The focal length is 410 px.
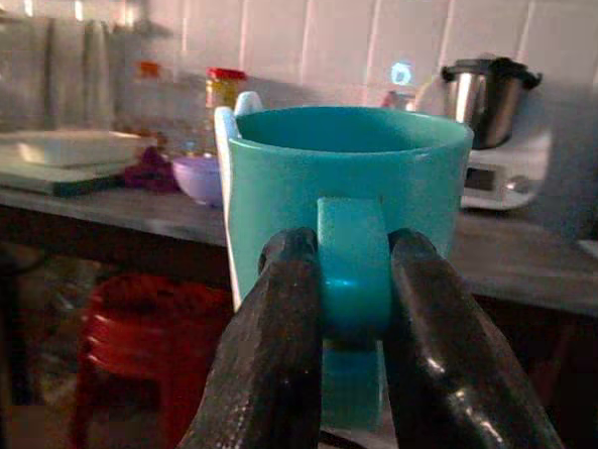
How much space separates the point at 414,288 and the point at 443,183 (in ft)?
0.183

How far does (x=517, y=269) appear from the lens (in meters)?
0.523

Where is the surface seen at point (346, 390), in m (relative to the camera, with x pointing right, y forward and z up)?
(0.010, 0.088, -0.036)

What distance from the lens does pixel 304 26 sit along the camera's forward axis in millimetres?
1055

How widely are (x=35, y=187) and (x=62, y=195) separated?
0.043 meters

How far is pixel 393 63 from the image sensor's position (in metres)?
1.046

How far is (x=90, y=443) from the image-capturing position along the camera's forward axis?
887mm

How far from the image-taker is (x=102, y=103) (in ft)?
3.889

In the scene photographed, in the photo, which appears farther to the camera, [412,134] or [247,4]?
[247,4]

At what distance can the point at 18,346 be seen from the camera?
1.069 metres

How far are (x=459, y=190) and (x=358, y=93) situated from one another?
102.2cm

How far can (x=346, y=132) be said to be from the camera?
184 millimetres

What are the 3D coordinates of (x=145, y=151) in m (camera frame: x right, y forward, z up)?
(-0.286, 0.756, 0.136)

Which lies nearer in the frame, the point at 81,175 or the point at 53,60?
the point at 81,175

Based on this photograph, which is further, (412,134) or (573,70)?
(573,70)

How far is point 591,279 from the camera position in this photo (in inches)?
20.42

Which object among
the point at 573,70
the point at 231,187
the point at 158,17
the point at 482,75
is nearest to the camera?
the point at 231,187

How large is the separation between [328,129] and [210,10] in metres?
1.072

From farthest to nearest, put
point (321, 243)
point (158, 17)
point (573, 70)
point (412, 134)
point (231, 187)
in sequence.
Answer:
point (158, 17) → point (573, 70) → point (412, 134) → point (231, 187) → point (321, 243)

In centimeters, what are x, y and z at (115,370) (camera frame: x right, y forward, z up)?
(-37.0, 81.6, -29.5)

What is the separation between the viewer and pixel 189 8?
1.087 m

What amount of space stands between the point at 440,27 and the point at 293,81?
0.394 meters

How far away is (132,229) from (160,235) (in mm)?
43
